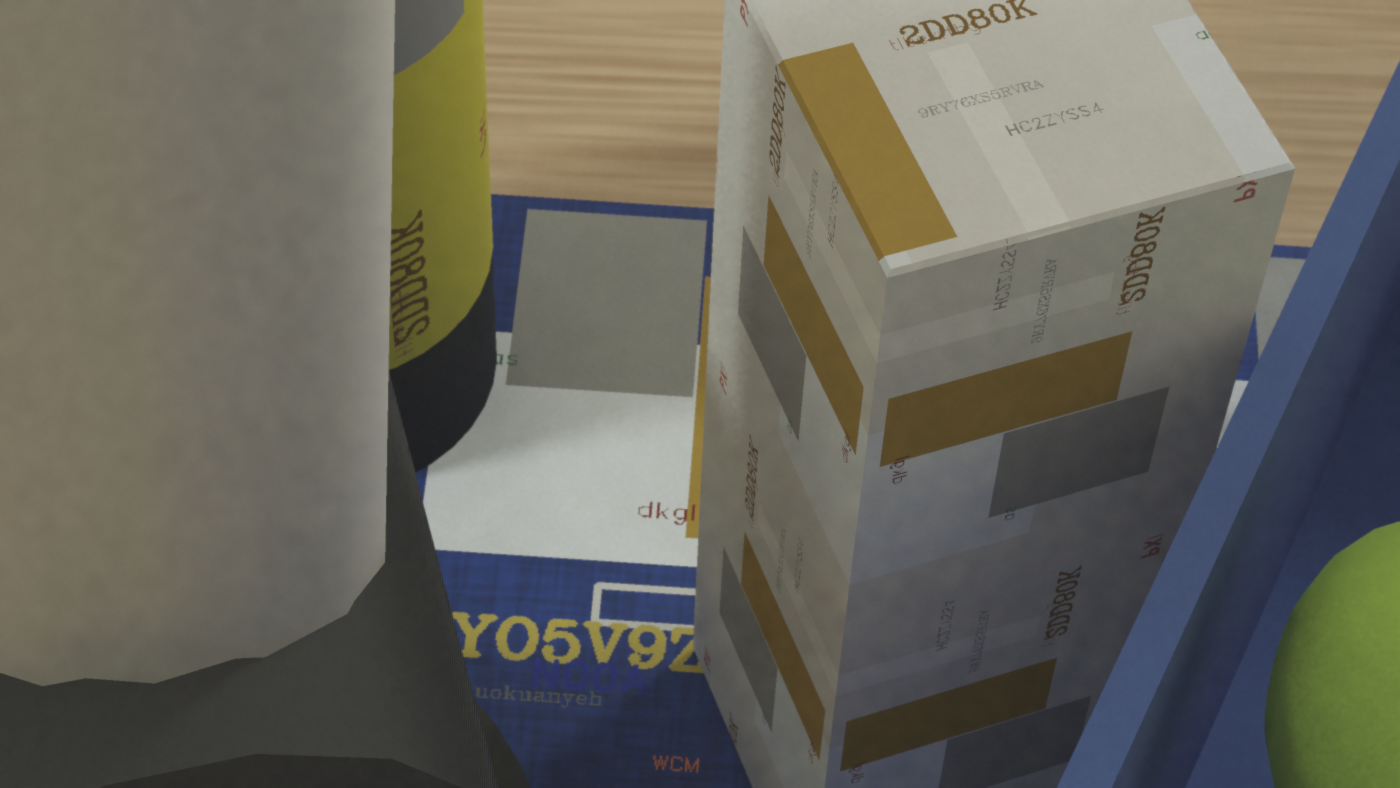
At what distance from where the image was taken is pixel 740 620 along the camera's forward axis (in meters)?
0.584

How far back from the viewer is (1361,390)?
2.233 ft

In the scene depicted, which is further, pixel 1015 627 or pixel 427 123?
pixel 427 123

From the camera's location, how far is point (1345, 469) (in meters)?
0.667

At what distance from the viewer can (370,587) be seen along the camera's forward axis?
464 mm

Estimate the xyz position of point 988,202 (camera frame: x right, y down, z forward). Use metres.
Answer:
(0.043, -0.028, 0.444)

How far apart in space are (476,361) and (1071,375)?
8.25 inches

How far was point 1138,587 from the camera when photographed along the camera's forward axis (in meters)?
0.537

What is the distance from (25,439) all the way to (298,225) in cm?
4.9

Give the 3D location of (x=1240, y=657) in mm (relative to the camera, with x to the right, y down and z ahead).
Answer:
(113, 55, 627)

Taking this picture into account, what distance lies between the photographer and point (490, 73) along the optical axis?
736mm

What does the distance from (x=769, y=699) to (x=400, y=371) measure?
4.39 inches

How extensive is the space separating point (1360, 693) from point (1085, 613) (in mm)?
102

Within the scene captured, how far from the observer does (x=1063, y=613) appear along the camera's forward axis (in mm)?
534

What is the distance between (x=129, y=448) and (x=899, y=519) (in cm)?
14.5

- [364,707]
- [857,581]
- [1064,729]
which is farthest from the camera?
[1064,729]

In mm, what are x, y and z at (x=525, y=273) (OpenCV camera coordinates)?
(-40, -28, 695)

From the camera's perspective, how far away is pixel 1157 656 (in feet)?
1.438

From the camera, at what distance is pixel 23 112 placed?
34.3 centimetres

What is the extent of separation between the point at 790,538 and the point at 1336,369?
110 mm

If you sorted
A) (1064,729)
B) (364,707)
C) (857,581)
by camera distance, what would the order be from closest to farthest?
(364,707)
(857,581)
(1064,729)

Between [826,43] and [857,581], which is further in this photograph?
[857,581]
